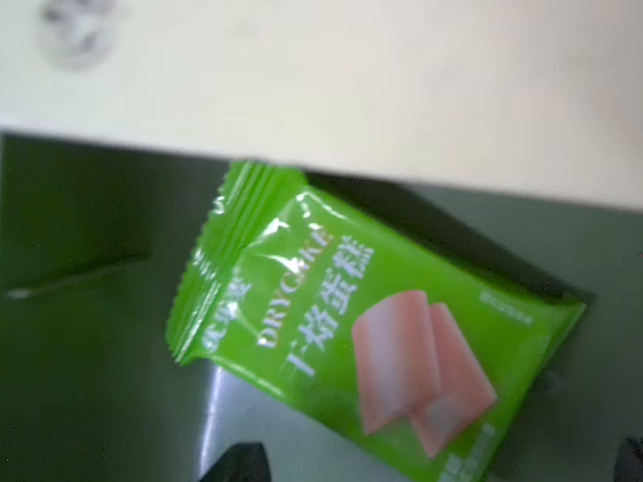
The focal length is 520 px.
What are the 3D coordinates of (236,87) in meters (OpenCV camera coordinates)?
(-0.009, -0.016, 0.058)

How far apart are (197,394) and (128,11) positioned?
0.337 feet

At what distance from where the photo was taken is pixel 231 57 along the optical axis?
58 millimetres

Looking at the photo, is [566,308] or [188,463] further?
[188,463]

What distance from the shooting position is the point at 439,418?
11.3 centimetres

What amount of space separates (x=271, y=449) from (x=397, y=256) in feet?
0.204

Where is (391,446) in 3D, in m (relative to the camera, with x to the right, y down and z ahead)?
(0.016, 0.041, 0.117)

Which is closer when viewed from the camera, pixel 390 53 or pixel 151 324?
pixel 390 53

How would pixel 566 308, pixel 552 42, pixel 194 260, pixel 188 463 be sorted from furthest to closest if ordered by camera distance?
1. pixel 188 463
2. pixel 194 260
3. pixel 566 308
4. pixel 552 42

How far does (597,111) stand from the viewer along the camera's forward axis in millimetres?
48

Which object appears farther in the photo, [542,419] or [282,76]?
[542,419]

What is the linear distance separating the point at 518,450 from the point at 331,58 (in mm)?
104

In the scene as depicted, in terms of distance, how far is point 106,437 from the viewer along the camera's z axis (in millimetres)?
126

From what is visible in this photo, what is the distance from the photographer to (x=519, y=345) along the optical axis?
106 mm

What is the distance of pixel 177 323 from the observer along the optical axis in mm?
131

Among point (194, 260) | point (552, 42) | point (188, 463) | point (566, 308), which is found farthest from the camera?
point (188, 463)

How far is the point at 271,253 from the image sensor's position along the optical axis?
0.386ft

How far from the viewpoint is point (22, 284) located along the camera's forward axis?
0.103m

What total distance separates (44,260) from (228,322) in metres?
0.036

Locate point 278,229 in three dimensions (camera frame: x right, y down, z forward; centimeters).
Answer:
(-0.8, -0.3, 11.6)

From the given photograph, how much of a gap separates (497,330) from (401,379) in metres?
0.023

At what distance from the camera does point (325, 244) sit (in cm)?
11.4
